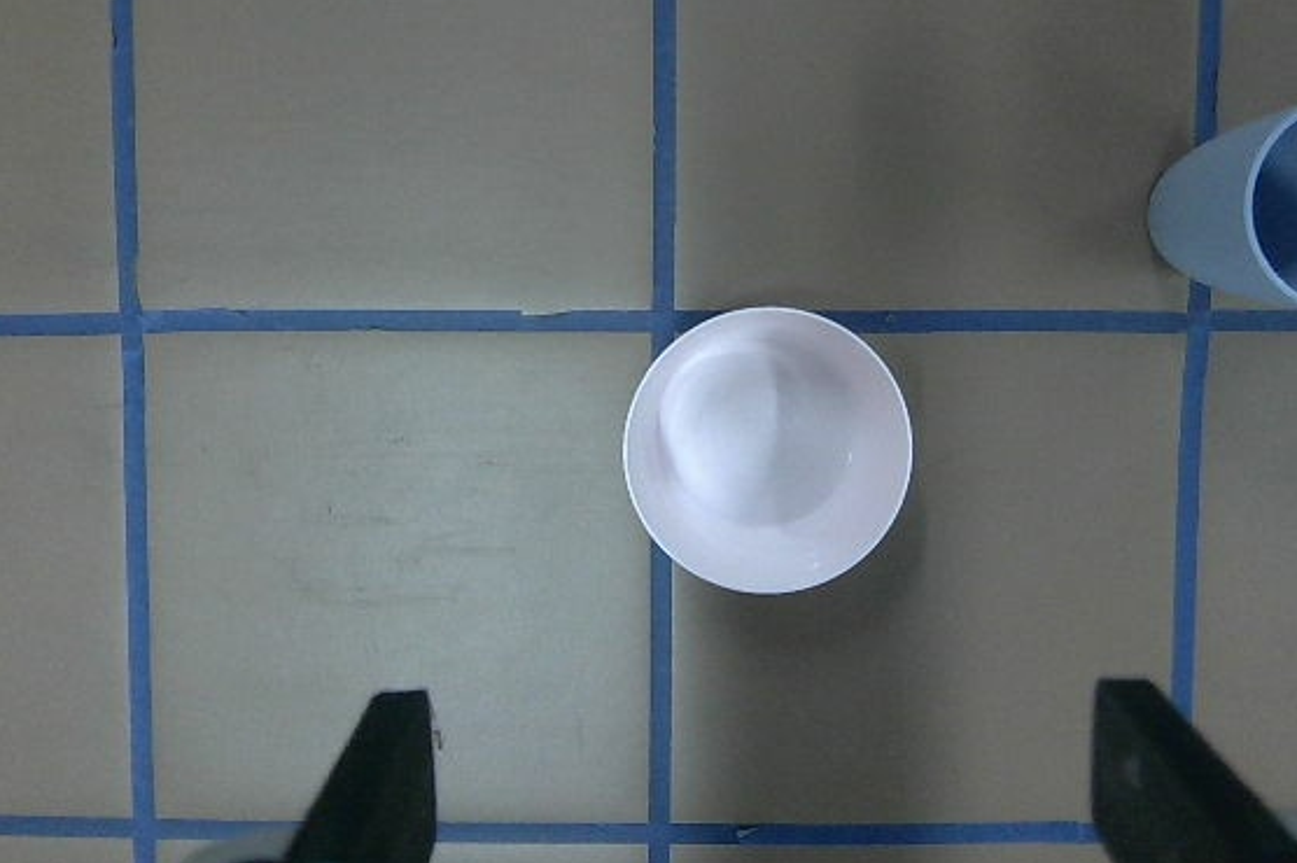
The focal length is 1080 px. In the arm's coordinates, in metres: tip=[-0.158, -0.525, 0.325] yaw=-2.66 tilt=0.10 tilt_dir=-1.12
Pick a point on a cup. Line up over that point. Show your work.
Cup: pixel (1288, 211)
Where the gripper would land: (703, 436)
Offset right in the picture ≈ 0.252 m
Offset up in the picture ≈ 0.095 m
Picture right, in the arm's axes = (cos(yaw), sin(yaw)) = (cos(-2.66), sin(-2.66)) = (-0.886, -0.463)
Picture up, in the arm's axes = (-sin(yaw), cos(yaw)) = (0.463, -0.886)
Move = offset right × picture right + offset up × picture up = 0.252 × (-0.886, -0.463) + 0.095 × (0.463, -0.886) = (-0.179, -0.201) m
Target = tip + move = (-0.158, -0.525) + (-0.179, -0.201) = (-0.337, -0.726) m
Distance to move = √((-0.179)² + (-0.201)²) = 0.269 m
Lined up before moving (within 0.02 m)? 0.269 ≥ 0.02, so no
